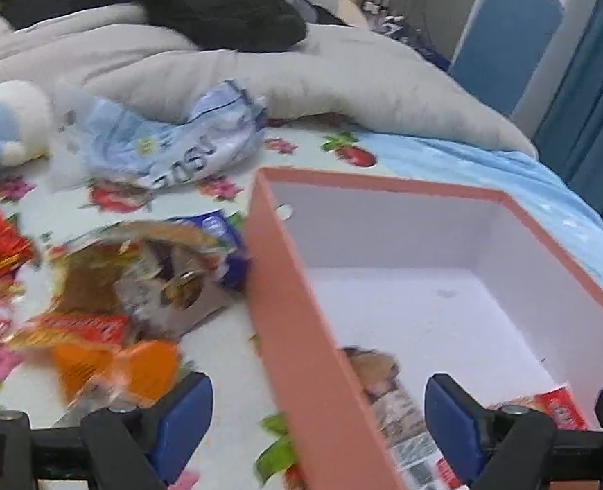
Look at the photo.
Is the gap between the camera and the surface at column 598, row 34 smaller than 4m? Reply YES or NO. YES
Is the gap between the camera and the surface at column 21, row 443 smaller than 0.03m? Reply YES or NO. NO
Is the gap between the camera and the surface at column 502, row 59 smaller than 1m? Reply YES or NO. NO
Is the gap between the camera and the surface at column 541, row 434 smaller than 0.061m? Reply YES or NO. NO
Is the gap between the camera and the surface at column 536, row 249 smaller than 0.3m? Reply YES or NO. NO
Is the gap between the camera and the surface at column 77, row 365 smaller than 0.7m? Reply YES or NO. YES
